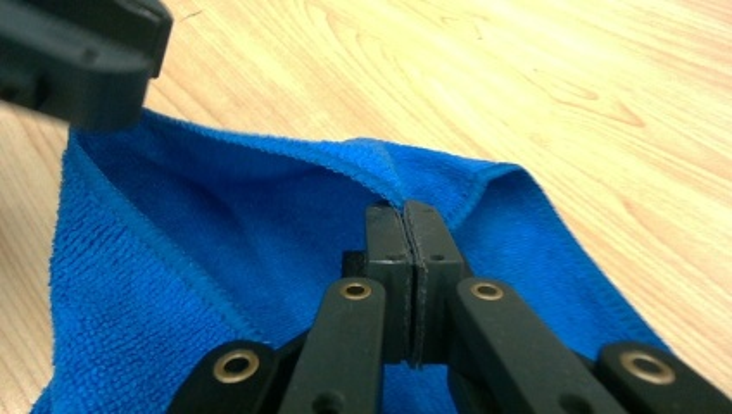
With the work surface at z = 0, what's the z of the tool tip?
37 mm

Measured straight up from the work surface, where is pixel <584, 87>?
0 mm

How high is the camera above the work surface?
134 mm

